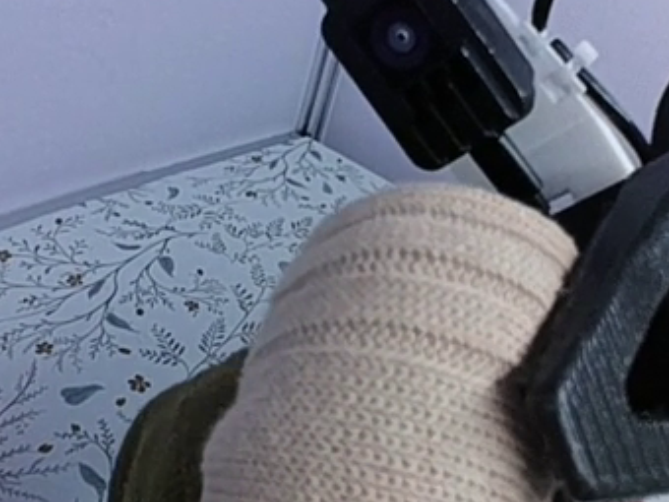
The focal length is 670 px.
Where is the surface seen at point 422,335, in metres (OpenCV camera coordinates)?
(0.010, 0.010, 0.077)

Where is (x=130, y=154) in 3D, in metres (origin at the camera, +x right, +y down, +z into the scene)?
(-0.232, -0.109, 0.736)

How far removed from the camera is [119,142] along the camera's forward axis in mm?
712

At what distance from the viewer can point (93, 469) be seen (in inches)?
16.08

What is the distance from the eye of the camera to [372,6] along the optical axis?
6.05 inches

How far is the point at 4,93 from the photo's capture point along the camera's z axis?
55.7 centimetres

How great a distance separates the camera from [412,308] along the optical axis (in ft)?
0.260

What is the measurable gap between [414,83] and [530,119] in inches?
1.22

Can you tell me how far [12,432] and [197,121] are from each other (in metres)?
0.492

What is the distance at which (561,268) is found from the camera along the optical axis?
8.7cm

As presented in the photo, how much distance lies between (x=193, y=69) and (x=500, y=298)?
726mm

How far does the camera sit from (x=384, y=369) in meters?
0.075

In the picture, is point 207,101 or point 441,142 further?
point 207,101

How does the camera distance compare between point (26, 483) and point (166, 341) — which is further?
point (166, 341)

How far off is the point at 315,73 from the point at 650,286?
919 millimetres

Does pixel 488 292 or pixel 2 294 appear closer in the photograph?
pixel 488 292

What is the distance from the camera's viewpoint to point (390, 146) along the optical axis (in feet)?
3.110

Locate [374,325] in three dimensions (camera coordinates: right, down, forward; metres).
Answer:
(0.005, 0.009, 0.079)

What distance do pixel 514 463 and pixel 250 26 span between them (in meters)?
0.789

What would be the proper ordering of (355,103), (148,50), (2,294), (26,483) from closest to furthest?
(26,483), (2,294), (148,50), (355,103)

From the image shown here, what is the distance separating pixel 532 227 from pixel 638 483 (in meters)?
0.037

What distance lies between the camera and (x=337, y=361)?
0.078 metres

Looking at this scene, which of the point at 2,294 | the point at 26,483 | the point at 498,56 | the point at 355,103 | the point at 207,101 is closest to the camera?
the point at 498,56
